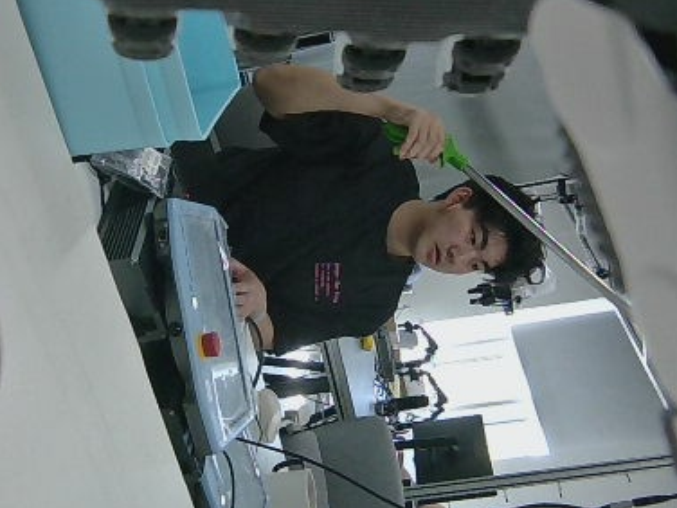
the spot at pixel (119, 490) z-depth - 70.6 centimetres
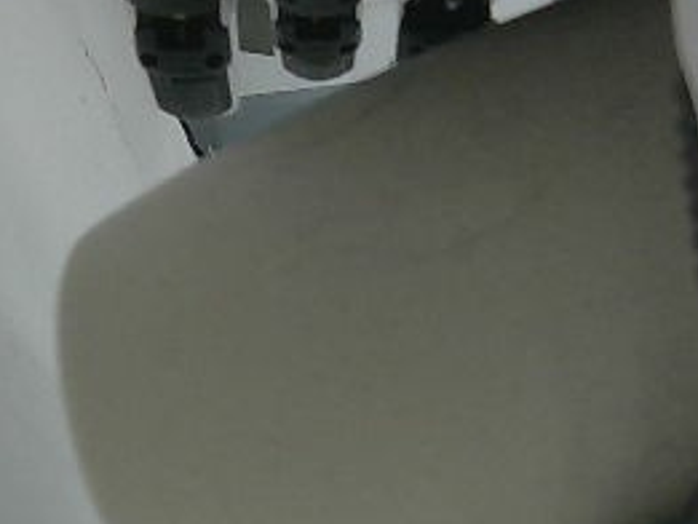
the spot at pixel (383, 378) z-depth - 11.7 centimetres
